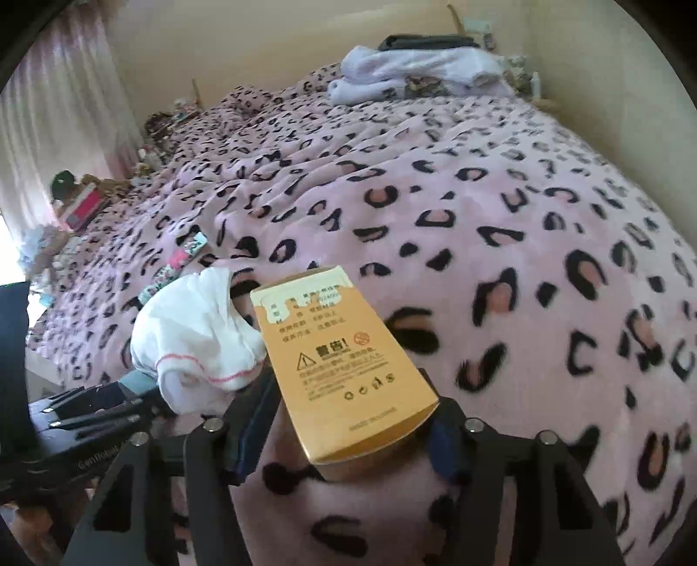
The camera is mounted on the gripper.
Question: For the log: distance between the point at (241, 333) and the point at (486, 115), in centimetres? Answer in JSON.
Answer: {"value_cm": 52.8}

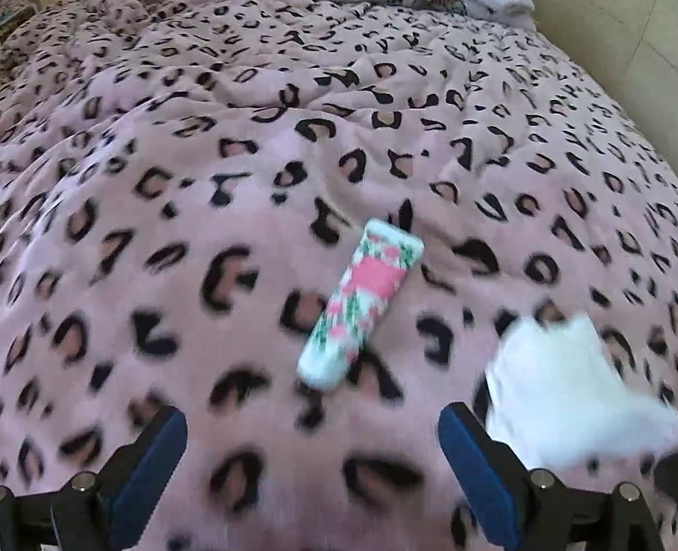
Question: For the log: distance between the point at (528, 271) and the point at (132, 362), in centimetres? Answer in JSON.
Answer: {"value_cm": 26.6}

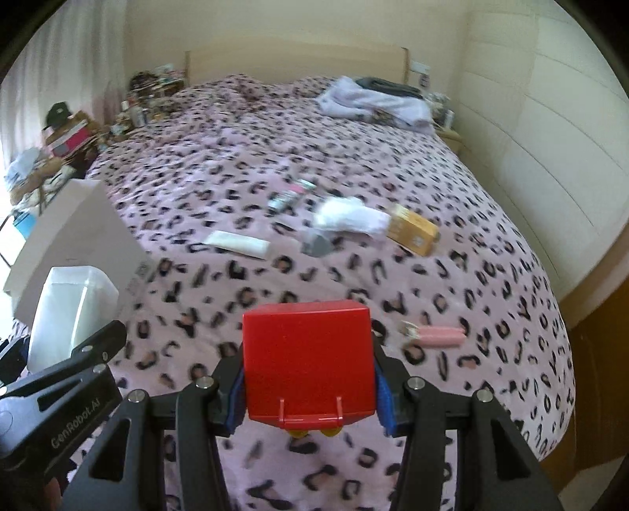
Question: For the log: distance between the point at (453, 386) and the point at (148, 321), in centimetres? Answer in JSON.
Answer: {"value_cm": 45.9}

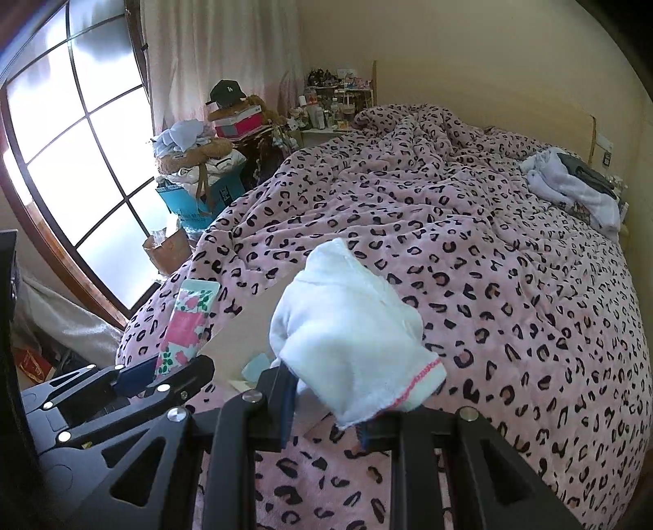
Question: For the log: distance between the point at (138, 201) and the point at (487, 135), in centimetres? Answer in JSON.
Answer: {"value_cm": 190.7}

